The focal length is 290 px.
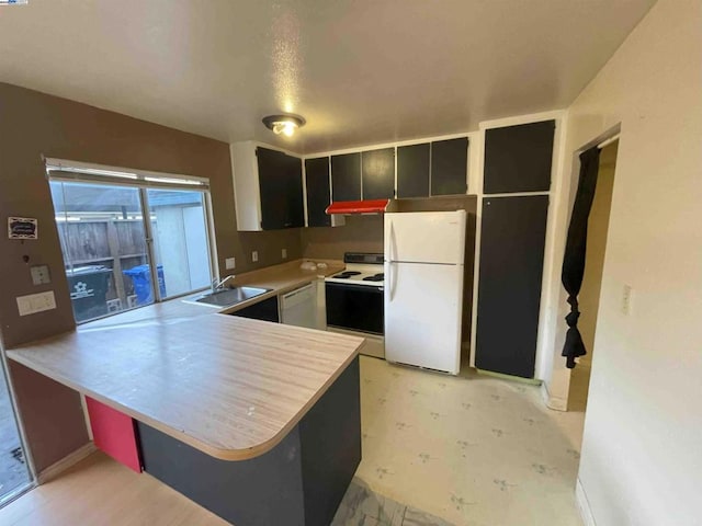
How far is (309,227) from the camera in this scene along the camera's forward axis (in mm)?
3820

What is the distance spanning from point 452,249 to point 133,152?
2.61 metres

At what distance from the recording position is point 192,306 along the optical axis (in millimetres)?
2303

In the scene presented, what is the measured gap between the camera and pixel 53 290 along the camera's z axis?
1.75m

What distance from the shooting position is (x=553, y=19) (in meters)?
1.13

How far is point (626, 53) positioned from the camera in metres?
1.26

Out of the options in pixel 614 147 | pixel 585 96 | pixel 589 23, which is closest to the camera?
pixel 589 23

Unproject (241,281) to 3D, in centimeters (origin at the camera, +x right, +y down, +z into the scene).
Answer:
(-115, 19, 302)

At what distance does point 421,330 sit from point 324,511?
1.71m

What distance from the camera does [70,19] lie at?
3.47ft

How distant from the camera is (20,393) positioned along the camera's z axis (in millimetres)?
1634

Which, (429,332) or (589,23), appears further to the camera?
(429,332)

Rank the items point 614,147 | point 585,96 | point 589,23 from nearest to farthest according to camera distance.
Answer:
point 589,23, point 585,96, point 614,147

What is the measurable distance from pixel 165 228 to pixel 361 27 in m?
2.17

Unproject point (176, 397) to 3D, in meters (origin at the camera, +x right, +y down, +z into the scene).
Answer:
(-0.67, 0.51, 1.09)

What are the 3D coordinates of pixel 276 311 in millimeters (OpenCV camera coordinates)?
(-692, 456, 2680)

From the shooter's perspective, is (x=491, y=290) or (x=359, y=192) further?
(x=359, y=192)

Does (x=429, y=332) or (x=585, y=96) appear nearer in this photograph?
(x=585, y=96)

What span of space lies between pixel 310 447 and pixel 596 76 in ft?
7.95

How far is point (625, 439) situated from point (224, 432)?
1507mm

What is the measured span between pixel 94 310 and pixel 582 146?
3.42 metres

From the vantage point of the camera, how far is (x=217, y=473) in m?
1.39

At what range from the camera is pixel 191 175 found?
2.51m
